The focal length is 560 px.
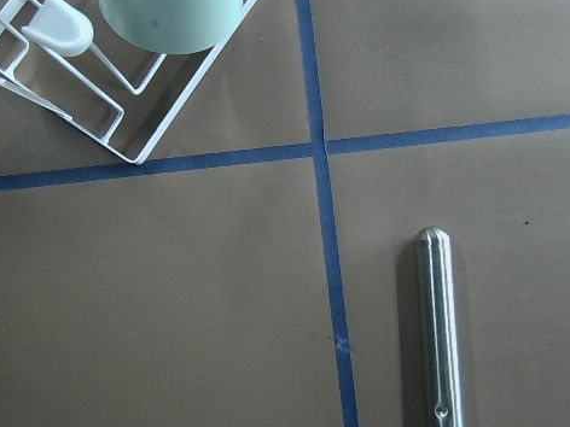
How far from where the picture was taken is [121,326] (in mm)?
379

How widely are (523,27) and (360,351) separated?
25.0 cm

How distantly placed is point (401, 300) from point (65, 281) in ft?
0.739

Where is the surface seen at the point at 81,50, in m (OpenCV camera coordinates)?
(-0.082, -0.066, 0.227)

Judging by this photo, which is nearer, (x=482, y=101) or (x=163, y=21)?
(x=163, y=21)

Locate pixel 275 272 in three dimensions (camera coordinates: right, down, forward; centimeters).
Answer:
(-0.6, 4.0, 38.0)

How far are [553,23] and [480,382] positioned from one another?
0.830 ft

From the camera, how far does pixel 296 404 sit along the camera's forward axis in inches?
14.86

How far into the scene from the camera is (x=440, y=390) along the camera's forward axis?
1.181 ft

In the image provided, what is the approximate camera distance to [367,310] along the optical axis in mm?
379

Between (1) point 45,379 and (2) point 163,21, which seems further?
(1) point 45,379

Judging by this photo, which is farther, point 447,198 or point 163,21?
point 447,198

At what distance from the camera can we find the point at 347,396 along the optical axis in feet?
1.238

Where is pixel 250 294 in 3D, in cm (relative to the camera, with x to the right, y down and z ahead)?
(-2.3, 5.5, 37.9)

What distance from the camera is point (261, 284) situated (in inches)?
14.94

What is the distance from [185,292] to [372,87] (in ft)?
0.618

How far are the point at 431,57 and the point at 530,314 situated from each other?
189 mm

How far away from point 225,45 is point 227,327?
0.191m

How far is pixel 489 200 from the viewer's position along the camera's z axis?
38.0cm

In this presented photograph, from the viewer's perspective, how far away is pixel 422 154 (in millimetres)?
381

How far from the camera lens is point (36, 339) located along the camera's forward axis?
378 millimetres
